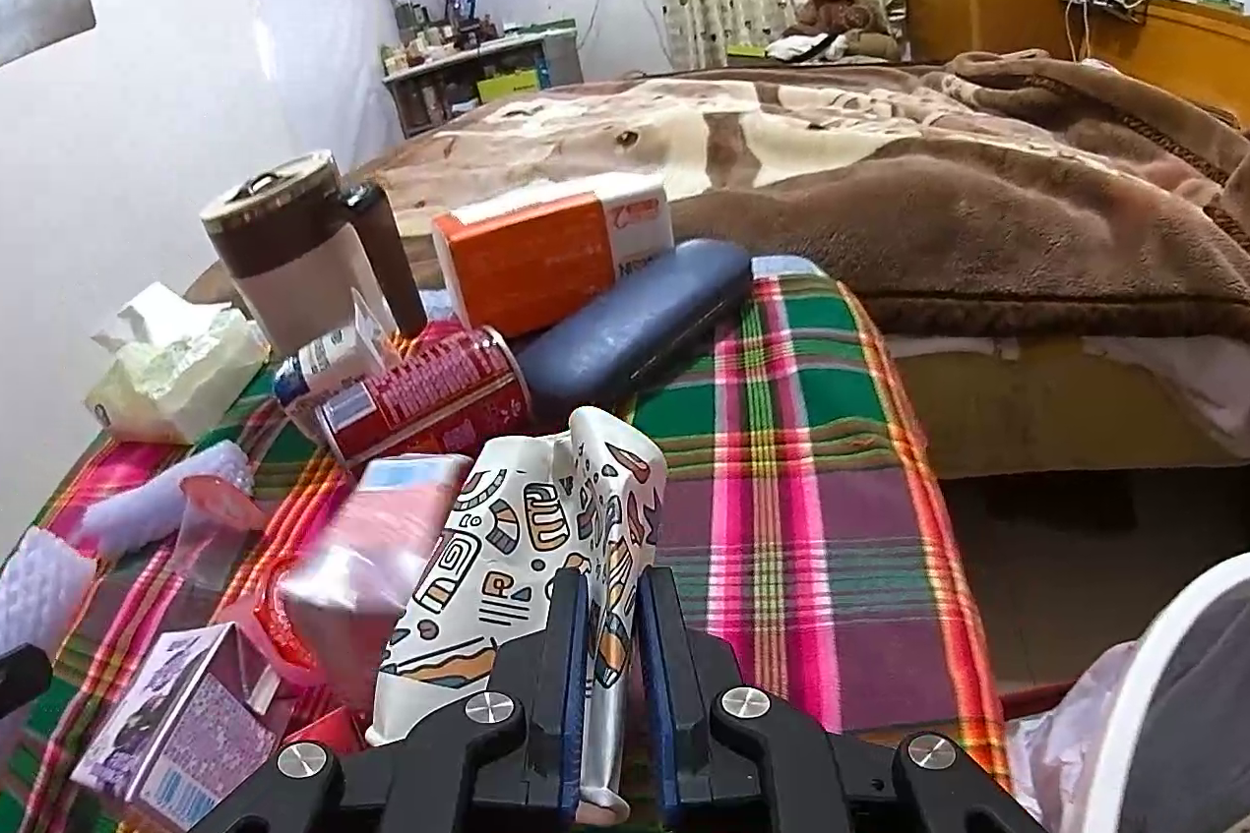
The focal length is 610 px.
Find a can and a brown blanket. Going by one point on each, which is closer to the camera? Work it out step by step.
Can: pixel (456, 392), depth ≈ 24.2 cm
Brown blanket: pixel (1030, 193), depth ≈ 44.0 cm
Comparison: 24.2 < 44.0
Closer to the camera: can
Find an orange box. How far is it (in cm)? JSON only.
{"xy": [527, 255], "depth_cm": 31.0}
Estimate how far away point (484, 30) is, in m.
2.11
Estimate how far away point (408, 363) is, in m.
0.25
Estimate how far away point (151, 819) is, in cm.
10.4
